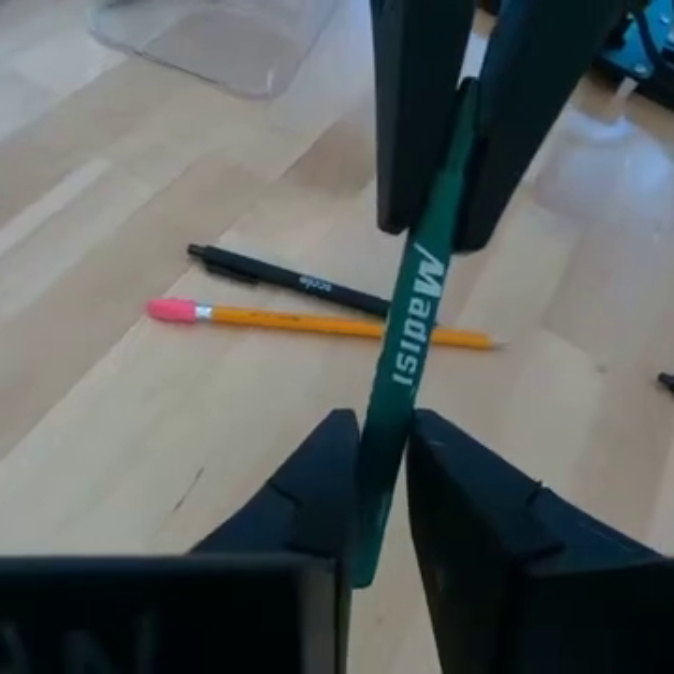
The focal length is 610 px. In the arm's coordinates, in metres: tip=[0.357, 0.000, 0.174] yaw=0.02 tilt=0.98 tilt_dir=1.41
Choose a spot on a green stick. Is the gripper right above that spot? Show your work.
Green stick: pixel (405, 337)
Going straight down, the gripper lands at: (383, 448)
Gap right in the picture ≈ -0.003 m
Gap up in the picture ≈ 0.008 m
Picture right, in the arm's axes = (cos(yaw), sin(yaw)) = (cos(0.02), sin(0.02)) = (1.000, 0.020)
Picture up, in the arm's axes = (-sin(yaw), cos(yaw)) = (-0.020, 1.000)
Move = gap right × picture right + gap up × picture up = -0.003 × (1.000, 0.020) + 0.008 × (-0.020, 1.000) = (-0.003, 0.008) m
Target = tip + move = (0.357, 0.000) + (-0.003, 0.008) = (0.354, 0.008) m
Length of the move = √((-0.003)² + 0.008²) = 0.009 m
Lined up (within 0.02 m)? 0.009 < 0.02, so yes
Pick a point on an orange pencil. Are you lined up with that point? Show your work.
Orange pencil: pixel (322, 322)
Going straight down, the gripper lands at: (383, 448)
Gap right in the picture ≈ 0.030 m, after correcting for the viewing angle (in raw pixels, the point is left of the landing spot)
Gap up in the picture ≈ 0.151 m
Picture right, in the arm's axes = (cos(yaw), sin(yaw)) = (cos(0.02), sin(0.02)) = (1.000, 0.020)
Picture up, in the arm's axes = (-sin(yaw), cos(yaw)) = (-0.020, 1.000)
Move = gap right × picture right + gap up × picture up = 0.030 × (1.000, 0.020) + 0.151 × (-0.020, 1.000) = (0.027, 0.152) m
Target = tip + move = (0.357, 0.000) + (0.027, 0.152) = (0.384, 0.152) m
Length of the move = √(0.027² + 0.152²) = 0.154 m
Lined up (within 0.02 m)? 0.154 ≥ 0.02, so no
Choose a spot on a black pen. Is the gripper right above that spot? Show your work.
Black pen: pixel (283, 278)
Going straight down, the gripper lands at: (383, 448)
Gap right in the picture ≈ 0.008 m, after correcting for the viewing angle (in raw pixels, the point is left of the landing spot)
Gap up in the picture ≈ 0.177 m
Picture right, in the arm's axes = (cos(yaw), sin(yaw)) = (cos(0.02), sin(0.02)) = (1.000, 0.020)
Picture up, in the arm's axes = (-sin(yaw), cos(yaw)) = (-0.020, 1.000)
Move = gap right × picture right + gap up × picture up = 0.008 × (1.000, 0.020) + 0.177 × (-0.020, 1.000) = (0.004, 0.177) m
Target = tip + move = (0.357, 0.000) + (0.004, 0.177) = (0.361, 0.177) m
Length of the move = √(0.004² + 0.177²) = 0.177 m
Lined up (within 0.02 m)? 0.177 ≥ 0.02, so no
